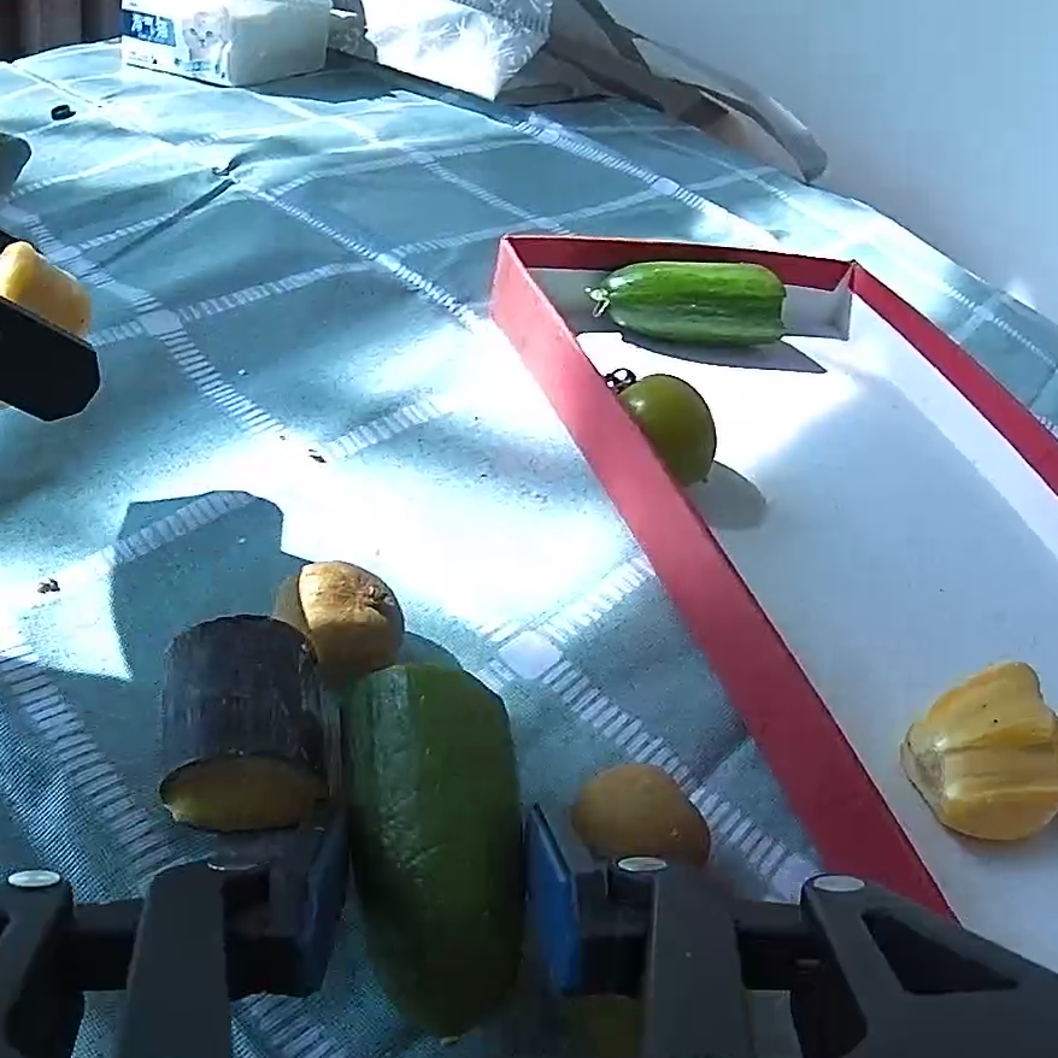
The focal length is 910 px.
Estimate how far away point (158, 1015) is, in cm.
6.5
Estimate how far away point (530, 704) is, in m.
0.22
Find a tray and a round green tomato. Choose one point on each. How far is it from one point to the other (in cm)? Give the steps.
Tray: at (888, 528), depth ≈ 28.1 cm
Round green tomato: at (660, 403), depth ≈ 25.6 cm
Offset in the image plane ≈ 9.5 cm
Depth offset = 28.1 - 25.6 = 2.5 cm
Straight-line distance = sqrt(offset in the image plane^2 + depth offset^2) = sqrt(9.5^2 + 2.5^2) = 9.8 cm
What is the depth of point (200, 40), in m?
0.50
